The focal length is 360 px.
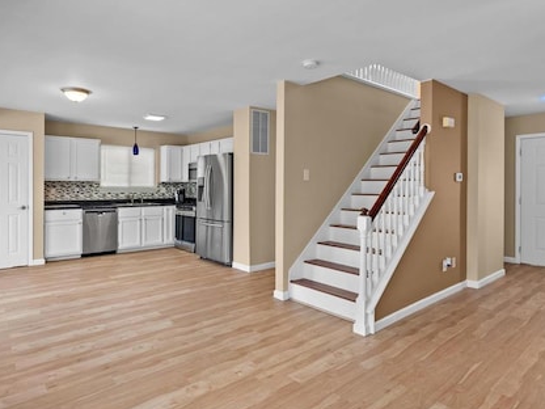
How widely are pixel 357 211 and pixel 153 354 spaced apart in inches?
115

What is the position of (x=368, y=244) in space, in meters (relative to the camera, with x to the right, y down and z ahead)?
(0.82, 0.35, 3.27)

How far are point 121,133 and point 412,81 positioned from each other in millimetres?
5374

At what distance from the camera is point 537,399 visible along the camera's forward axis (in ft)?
7.81

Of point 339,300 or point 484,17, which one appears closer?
point 484,17

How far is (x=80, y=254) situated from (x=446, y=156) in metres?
5.73

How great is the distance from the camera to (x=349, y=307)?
3.47m

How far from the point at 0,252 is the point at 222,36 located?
4735 mm

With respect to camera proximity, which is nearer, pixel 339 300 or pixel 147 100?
pixel 339 300

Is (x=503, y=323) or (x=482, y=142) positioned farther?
(x=482, y=142)

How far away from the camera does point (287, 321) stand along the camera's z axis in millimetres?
3405

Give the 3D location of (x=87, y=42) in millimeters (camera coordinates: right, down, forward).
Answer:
(-1513, -1315, 2709)

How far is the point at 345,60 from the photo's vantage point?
3311 mm

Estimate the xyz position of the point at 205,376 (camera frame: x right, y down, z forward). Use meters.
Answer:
(-0.46, 1.14, 2.39)

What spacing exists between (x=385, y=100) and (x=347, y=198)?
169cm

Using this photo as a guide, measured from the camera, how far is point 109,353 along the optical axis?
263 centimetres

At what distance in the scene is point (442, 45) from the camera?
10.0 ft

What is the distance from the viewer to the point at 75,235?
5807mm

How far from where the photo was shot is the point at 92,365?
8.06 ft

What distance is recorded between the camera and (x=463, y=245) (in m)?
4.76

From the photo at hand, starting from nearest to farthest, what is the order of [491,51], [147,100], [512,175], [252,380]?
[252,380]
[491,51]
[147,100]
[512,175]

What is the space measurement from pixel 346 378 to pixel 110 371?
5.23ft

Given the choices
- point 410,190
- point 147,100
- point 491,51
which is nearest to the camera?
point 491,51
